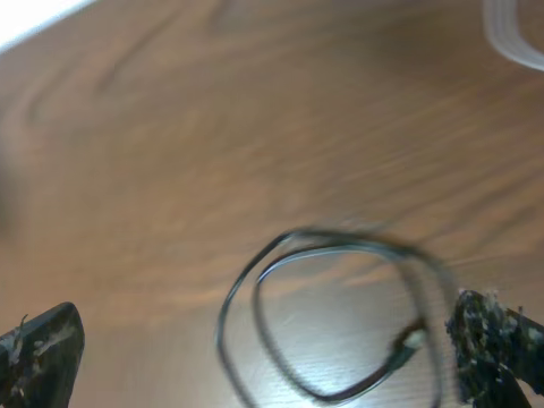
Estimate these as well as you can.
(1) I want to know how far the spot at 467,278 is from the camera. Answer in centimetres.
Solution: Approximately 27.5 cm
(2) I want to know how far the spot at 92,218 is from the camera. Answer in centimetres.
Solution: Approximately 37.1 cm
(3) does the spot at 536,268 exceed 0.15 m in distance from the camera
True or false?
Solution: True
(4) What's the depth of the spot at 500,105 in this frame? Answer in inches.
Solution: Approximately 10.8 in
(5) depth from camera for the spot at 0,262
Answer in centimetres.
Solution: Approximately 40.3 cm
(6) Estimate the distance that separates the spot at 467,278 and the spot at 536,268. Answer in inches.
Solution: Approximately 1.7 in
